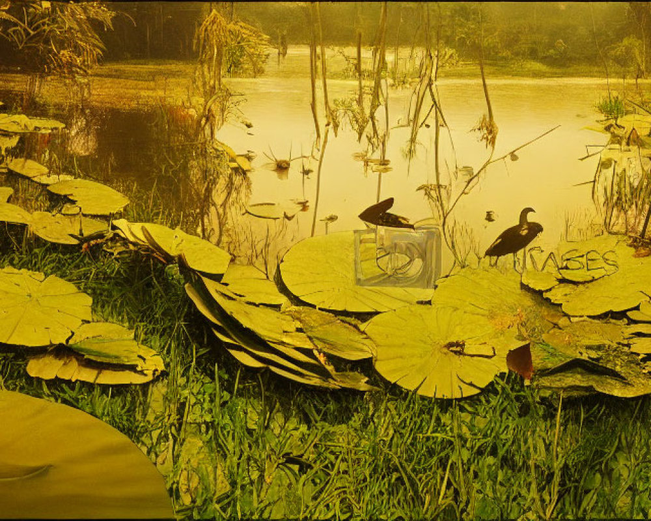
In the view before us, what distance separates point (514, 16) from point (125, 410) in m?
1.28

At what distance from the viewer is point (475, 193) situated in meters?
1.91

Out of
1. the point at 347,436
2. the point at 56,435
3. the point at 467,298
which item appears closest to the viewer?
the point at 56,435

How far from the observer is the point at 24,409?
1.26m

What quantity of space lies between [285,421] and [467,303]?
529 millimetres

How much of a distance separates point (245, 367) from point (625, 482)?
0.76 m

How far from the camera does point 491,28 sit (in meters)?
1.86

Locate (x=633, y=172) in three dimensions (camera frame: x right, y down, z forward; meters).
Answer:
(0.77, -0.22, 1.92)

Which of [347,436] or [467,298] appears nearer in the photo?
[347,436]

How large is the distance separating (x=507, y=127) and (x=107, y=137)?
1.02 meters

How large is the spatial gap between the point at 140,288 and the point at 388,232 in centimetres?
61

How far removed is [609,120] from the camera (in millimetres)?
1889

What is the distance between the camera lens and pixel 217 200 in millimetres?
1968

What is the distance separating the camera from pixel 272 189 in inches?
76.4

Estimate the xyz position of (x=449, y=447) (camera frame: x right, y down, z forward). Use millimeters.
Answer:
(234, 352, 1445)

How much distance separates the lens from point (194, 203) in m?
1.97

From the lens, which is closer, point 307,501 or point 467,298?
point 307,501

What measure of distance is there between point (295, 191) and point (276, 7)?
451mm

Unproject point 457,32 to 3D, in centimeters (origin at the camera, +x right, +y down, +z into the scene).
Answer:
(32, -55, 186)

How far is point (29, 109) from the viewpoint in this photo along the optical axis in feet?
6.54

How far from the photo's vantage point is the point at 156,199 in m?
1.98

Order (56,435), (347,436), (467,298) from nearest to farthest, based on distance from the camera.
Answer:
(56,435) → (347,436) → (467,298)

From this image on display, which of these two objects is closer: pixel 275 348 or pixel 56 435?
pixel 56 435
